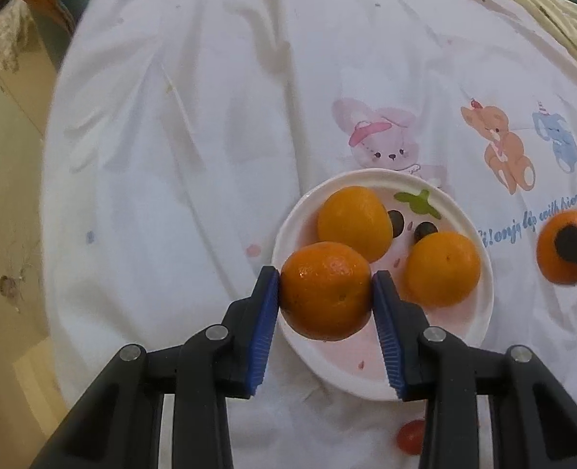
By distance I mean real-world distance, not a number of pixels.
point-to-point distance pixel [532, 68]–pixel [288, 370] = 25.3 in
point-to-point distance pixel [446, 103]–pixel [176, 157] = 12.3 in
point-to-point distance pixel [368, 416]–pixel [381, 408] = 0.5 in
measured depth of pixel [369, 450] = 7.3 in
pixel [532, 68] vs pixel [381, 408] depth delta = 6.2 in
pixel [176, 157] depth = 9.6 in
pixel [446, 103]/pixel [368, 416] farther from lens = pixel [446, 103]
